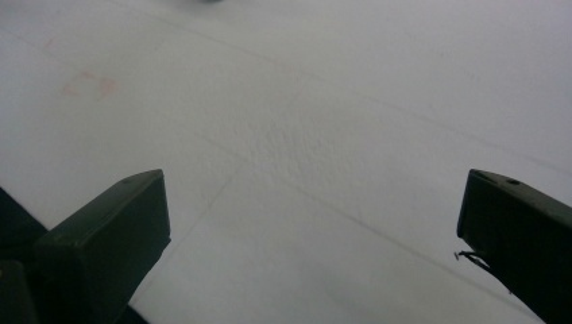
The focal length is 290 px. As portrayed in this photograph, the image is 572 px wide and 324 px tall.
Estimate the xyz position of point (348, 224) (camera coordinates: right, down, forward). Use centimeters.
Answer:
(3.8, 3.8, 17.6)

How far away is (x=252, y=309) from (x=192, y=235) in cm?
5.8

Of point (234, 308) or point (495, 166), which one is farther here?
point (495, 166)

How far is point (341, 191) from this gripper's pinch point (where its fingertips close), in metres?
0.08

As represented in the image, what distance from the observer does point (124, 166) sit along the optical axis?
21.4 centimetres

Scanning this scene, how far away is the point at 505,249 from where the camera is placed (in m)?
0.08

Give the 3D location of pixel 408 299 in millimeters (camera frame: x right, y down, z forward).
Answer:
(65, 72, 154)

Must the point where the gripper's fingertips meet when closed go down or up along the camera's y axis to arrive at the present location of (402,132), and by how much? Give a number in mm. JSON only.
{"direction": "up", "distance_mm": 27}

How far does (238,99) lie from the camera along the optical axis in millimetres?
235

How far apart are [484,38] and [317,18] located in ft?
0.47

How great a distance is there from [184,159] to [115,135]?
0.07 m

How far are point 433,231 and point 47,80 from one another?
0.34 m

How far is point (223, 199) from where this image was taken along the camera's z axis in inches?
7.59

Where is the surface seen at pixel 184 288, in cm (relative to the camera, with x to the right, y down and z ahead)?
(-5.8, 7.3, 16.7)

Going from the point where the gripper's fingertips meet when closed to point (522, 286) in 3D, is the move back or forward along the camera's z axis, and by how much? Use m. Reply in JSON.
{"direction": "back", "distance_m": 0.040}

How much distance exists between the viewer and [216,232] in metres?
0.18

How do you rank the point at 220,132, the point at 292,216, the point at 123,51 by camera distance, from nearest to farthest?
the point at 292,216 → the point at 220,132 → the point at 123,51

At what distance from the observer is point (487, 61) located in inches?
9.04

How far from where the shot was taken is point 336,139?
0.680ft

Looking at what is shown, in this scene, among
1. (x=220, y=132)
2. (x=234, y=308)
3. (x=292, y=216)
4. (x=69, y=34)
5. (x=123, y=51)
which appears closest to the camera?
(x=234, y=308)

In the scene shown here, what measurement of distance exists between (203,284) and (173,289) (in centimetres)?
1.7

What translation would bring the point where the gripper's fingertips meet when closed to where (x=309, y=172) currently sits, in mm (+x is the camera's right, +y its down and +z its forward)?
(7, 0, 84)

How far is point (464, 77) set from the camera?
224mm

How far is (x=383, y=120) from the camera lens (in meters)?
0.21

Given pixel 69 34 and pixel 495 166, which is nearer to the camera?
pixel 495 166

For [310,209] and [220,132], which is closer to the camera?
[310,209]

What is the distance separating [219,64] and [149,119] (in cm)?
7.7
